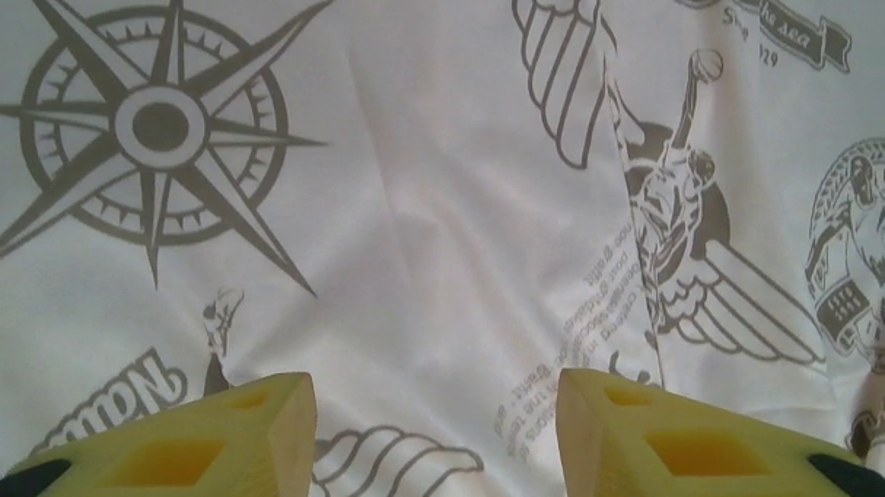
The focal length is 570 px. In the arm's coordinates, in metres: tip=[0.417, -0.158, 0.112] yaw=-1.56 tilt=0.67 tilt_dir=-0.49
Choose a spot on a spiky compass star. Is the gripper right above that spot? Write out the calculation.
Spiky compass star: pixel (164, 121)
Going straight down, the gripper lands at: (329, 335)
Gap right in the picture ≈ -0.050 m
Gap up in the picture ≈ 0.065 m
Picture right, in the arm's axes = (cos(yaw), sin(yaw)) = (cos(-1.56), sin(-1.56)) = (0.011, -1.000)
Picture up, in the arm's axes = (-sin(yaw), cos(yaw)) = (1.000, 0.011)
Move = gap right · picture right + gap up · picture up = -0.050 · (0.011, -1.000) + 0.065 · (1.000, 0.011) = (0.064, 0.051) m
Target = tip + move = (0.417, -0.158) + (0.064, 0.051) = (0.481, -0.107) m
Distance to move = √(0.064² + 0.051²) = 0.082 m
Lined up (within 0.02 m)? 0.082 ≥ 0.02, so no
